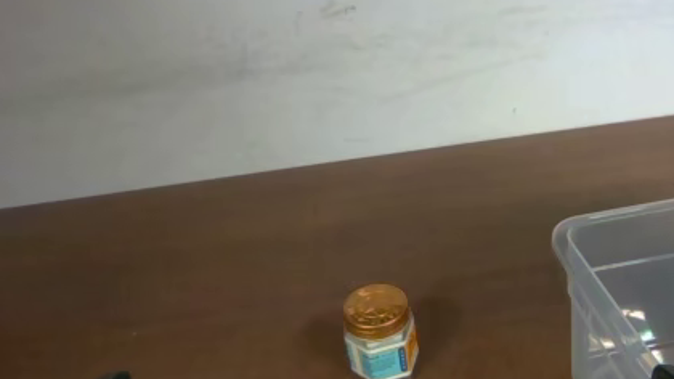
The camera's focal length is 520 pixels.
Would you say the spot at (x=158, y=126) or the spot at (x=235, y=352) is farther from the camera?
spot at (x=158, y=126)
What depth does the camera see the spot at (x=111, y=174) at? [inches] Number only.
26.9
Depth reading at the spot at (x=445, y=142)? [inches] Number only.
25.0
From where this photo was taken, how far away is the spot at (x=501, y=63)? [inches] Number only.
23.2
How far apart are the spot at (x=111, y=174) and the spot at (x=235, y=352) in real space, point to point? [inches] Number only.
15.5
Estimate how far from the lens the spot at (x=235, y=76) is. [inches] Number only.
24.3
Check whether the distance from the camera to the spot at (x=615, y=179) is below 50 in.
yes
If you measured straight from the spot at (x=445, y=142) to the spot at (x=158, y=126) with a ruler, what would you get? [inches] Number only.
13.6
